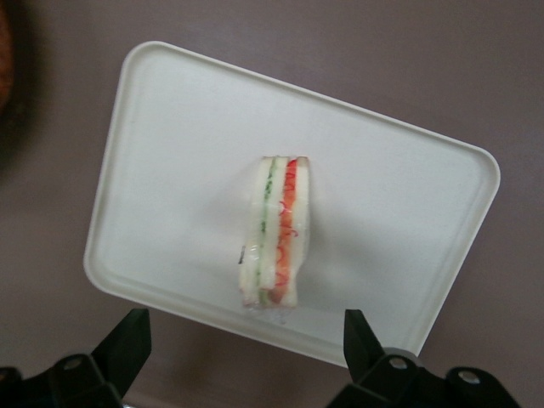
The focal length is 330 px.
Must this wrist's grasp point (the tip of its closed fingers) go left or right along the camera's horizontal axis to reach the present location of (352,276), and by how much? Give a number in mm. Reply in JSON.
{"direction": "right", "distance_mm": 96}

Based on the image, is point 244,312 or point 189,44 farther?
point 244,312

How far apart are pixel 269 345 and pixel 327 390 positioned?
89 millimetres

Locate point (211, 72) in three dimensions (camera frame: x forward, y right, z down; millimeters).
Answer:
(317, -61, -131)

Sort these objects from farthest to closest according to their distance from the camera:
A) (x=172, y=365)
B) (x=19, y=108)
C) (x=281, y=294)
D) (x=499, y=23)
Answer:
(x=172, y=365)
(x=19, y=108)
(x=499, y=23)
(x=281, y=294)

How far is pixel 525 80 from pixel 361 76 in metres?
0.151

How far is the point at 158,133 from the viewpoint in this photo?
33.2 cm

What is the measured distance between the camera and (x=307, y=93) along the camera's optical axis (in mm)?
316

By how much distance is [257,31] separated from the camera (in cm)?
30.8

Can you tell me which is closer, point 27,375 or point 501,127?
point 501,127

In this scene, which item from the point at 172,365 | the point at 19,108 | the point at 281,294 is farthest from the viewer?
the point at 172,365

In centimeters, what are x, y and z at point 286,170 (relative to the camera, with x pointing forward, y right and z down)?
(31.6, 1.1, -3.6)

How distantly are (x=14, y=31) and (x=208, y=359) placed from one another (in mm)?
393

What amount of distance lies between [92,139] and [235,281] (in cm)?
21.1

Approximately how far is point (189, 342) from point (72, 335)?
0.141 metres

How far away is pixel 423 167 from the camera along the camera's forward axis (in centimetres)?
32.5

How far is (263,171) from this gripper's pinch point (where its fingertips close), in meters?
0.181

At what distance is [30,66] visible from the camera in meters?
0.323

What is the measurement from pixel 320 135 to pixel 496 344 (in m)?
0.301

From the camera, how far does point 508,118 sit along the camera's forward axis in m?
0.312

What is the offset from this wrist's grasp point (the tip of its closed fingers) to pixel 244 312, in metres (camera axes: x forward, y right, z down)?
(0.205, -0.021, 0.064)

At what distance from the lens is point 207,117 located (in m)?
0.326

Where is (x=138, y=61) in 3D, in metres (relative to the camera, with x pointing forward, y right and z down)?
(0.316, -0.131, -0.142)

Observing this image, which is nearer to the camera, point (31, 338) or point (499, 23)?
point (499, 23)

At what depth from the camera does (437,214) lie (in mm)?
333

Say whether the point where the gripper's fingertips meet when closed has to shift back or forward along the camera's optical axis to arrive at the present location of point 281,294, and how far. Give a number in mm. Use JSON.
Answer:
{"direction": "forward", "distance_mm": 94}

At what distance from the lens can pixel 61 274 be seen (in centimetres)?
37.1
